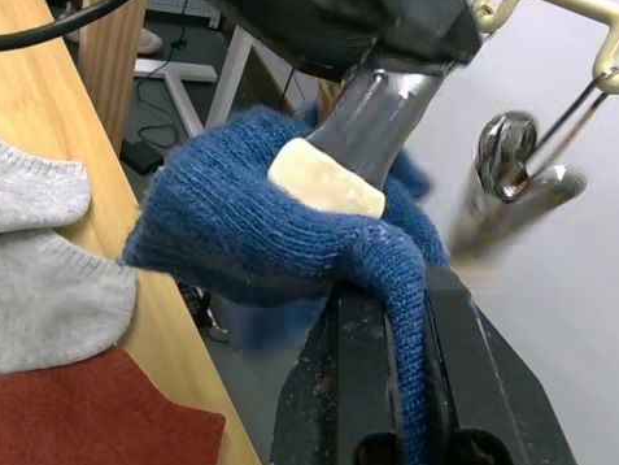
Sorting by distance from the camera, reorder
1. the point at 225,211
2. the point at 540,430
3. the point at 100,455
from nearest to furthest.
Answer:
1. the point at 540,430
2. the point at 225,211
3. the point at 100,455

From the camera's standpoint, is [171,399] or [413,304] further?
[171,399]

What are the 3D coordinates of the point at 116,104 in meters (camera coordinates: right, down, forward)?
(-0.227, -0.151, 0.609)

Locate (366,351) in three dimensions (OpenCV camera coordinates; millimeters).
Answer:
(8, 16, 68)

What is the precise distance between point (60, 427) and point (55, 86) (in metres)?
0.274

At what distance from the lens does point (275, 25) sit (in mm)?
123

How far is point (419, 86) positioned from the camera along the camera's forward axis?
11.8 centimetres

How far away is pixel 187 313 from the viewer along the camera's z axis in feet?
1.019

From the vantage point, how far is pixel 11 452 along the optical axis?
0.228 m

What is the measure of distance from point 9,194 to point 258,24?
0.248m

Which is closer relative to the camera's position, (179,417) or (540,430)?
(540,430)

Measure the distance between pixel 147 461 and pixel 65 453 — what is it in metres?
0.035

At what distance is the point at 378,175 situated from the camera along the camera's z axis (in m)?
0.113

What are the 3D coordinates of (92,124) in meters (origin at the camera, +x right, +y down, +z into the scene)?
(-0.164, -0.082, 0.393)

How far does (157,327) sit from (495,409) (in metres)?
0.261

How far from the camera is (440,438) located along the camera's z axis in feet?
0.206

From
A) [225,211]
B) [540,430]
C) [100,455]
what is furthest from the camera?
[100,455]

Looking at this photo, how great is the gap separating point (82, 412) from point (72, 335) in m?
0.041

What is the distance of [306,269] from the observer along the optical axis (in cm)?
8.5

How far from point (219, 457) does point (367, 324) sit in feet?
0.722

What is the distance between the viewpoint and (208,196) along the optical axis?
0.089 metres

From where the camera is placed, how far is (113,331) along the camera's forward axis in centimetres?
27.7

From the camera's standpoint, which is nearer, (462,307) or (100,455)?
(462,307)
